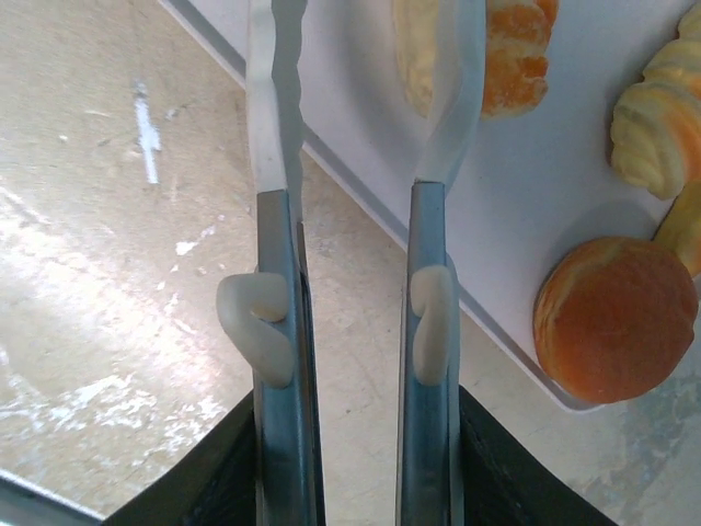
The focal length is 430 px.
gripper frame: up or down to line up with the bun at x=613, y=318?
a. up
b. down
b.
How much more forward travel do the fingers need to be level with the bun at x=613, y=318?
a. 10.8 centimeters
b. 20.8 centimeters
a.
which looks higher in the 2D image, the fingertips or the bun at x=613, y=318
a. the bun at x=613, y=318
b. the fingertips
a.
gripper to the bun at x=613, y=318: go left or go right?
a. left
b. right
b.
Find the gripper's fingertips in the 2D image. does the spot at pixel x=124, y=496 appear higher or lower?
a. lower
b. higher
a.
